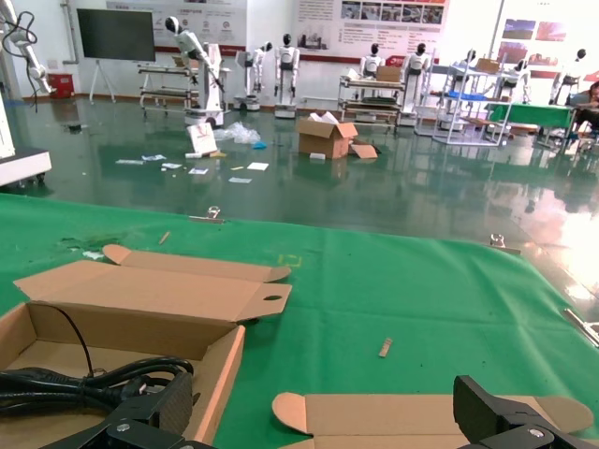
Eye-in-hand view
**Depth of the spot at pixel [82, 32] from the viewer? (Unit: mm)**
5488 millimeters.

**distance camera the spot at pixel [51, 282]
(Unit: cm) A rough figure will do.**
45 centimeters.

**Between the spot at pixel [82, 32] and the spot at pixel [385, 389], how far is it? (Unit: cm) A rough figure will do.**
688 centimeters.

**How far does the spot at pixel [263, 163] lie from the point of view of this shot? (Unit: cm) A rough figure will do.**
385 centimeters.

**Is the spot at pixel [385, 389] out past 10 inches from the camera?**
Yep.

